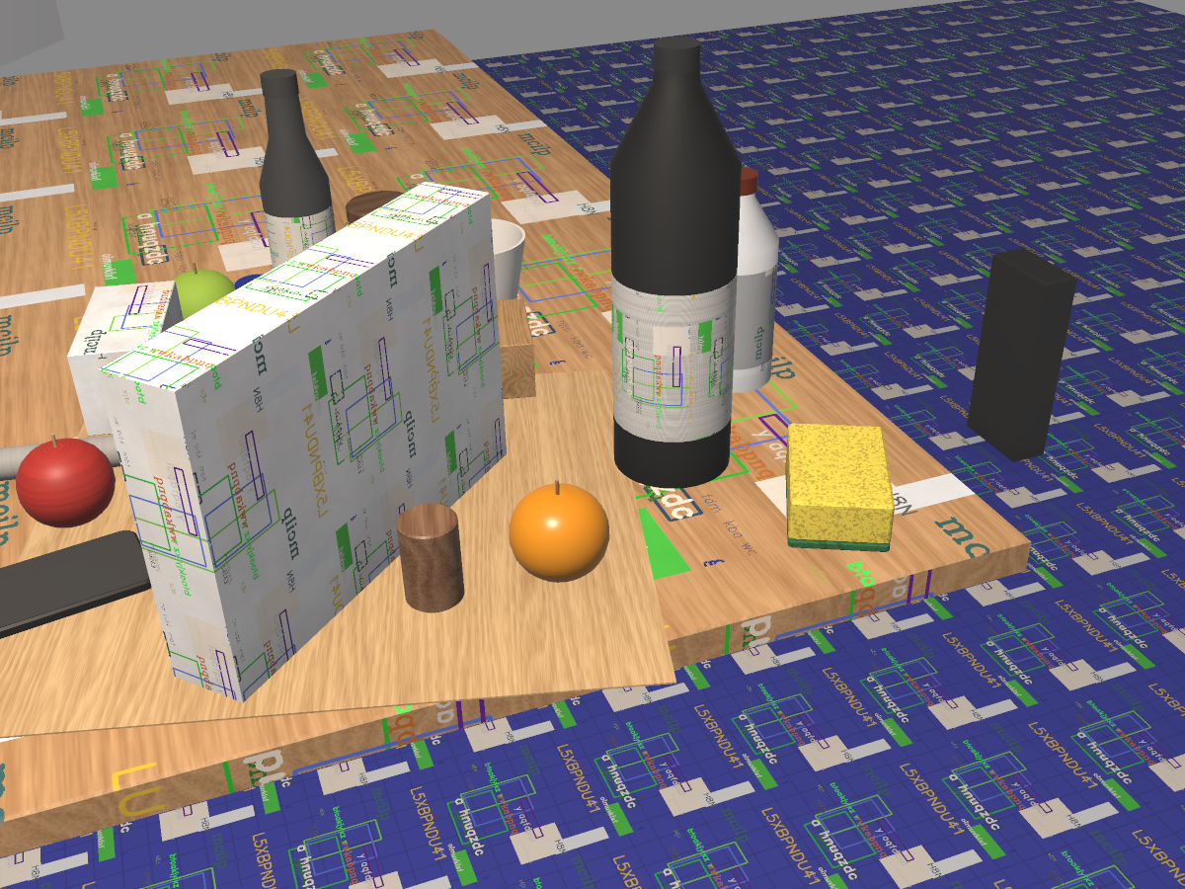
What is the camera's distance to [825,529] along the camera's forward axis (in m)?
0.864

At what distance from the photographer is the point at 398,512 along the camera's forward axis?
861 millimetres

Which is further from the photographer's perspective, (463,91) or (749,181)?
(463,91)

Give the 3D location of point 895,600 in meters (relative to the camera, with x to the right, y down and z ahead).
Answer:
(0.203, 0.104, 0.857)

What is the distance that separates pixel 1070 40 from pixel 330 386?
5392 millimetres

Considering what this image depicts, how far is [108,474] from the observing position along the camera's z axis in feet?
2.960

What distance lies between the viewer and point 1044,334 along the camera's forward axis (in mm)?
2465

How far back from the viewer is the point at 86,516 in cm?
89.4

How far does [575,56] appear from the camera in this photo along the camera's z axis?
5.352 metres

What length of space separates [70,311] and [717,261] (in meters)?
0.690

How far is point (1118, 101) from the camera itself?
15.331ft

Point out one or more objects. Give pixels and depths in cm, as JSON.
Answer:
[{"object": "sponge", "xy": [838, 488], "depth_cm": 86.8}, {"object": "box", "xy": [309, 430], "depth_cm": 75.1}]

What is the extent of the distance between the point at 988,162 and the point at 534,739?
9.556 ft

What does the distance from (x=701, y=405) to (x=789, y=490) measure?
8.7 centimetres

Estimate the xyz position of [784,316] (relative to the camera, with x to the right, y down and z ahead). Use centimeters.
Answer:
(48.3, -32.1, 321.2)

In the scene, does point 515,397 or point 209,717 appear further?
point 515,397

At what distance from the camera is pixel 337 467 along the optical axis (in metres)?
0.785

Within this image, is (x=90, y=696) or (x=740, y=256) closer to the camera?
(x=90, y=696)
